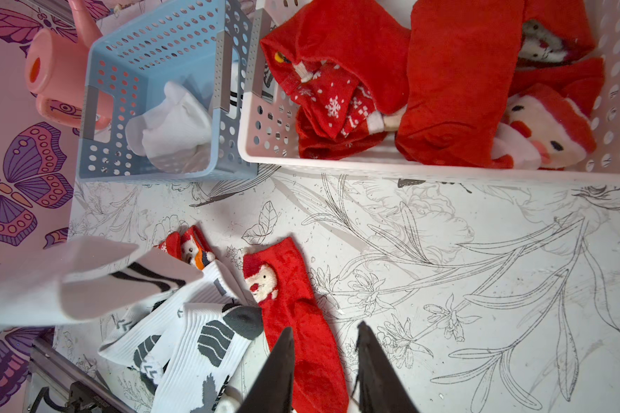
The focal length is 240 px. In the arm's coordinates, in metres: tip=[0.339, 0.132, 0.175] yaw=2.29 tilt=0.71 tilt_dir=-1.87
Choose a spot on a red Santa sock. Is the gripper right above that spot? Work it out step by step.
Red Santa sock: at (304, 310)
Spot straight below the gripper: (392, 278)
Gap right in the image ≈ -0.095 m
Gap up in the image ≈ -0.037 m
Image right, in the arm's axes = (cos(yaw), sin(yaw)) = (cos(2.29), sin(2.29)) = (-0.659, 0.752)
Image up, in the arm's axes = (-sin(yaw), cos(yaw)) = (-0.752, -0.659)
Move = gap right * image right + gap up * image up = -0.095 * (-0.659, 0.752) + (-0.037) * (-0.752, -0.659) = (0.090, -0.047) m
Goal = tip + move = (0.339, 0.132) + (0.090, -0.047) = (0.429, 0.085) m
Distance to move = sqrt(0.090^2 + (-0.047)^2) = 0.102 m
Lined up (within 0.02 m)? 0.102 >= 0.02, so no
